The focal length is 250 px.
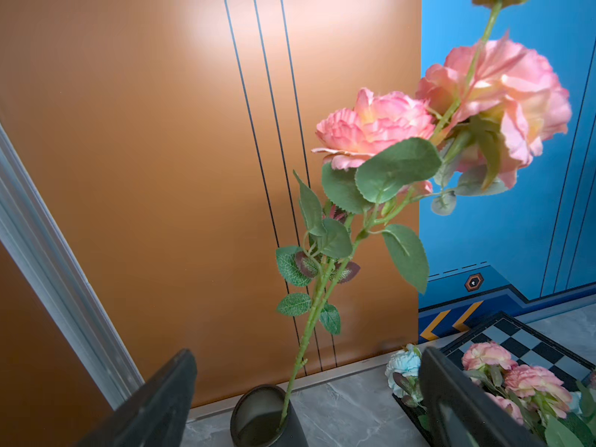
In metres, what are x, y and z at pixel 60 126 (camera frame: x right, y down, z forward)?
(-0.322, -0.124, 0.354)

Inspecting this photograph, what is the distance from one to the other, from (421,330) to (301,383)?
11.71 inches

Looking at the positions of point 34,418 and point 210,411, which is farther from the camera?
point 210,411

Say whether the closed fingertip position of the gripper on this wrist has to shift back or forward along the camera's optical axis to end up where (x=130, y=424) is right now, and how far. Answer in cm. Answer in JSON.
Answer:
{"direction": "back", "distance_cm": 3.4}

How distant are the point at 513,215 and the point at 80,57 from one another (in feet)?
2.532

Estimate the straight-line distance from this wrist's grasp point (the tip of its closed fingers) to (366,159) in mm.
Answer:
88

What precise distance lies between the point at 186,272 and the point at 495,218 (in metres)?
0.615

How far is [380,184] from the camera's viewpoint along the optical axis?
128 millimetres

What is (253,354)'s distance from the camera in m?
0.539

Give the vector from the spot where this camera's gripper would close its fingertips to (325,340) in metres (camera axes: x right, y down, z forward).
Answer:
(0.058, 0.192, 0.457)

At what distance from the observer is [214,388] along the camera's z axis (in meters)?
0.558

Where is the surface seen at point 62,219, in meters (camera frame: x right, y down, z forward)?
(-0.356, -0.007, 0.398)

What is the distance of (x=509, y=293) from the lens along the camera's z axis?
1.892 feet

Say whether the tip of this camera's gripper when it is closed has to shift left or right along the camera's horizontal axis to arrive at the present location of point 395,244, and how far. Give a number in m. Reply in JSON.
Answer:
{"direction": "right", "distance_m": 0.055}

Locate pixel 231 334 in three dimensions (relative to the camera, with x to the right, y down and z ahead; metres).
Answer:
(-0.131, 0.209, 0.515)

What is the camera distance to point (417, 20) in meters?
0.357

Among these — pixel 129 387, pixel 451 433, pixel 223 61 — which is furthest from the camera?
pixel 129 387

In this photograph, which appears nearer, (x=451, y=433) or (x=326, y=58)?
(x=451, y=433)

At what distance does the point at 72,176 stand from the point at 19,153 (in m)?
0.063

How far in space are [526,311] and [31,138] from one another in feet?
3.338

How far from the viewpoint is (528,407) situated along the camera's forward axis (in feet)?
1.208

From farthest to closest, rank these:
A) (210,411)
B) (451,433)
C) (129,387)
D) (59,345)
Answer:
(210,411) > (129,387) > (59,345) > (451,433)

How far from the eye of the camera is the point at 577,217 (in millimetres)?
523

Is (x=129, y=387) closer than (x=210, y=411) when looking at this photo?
Yes

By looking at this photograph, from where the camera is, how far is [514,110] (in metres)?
0.108

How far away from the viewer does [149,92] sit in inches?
13.83

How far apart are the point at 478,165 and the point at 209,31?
1.175 ft
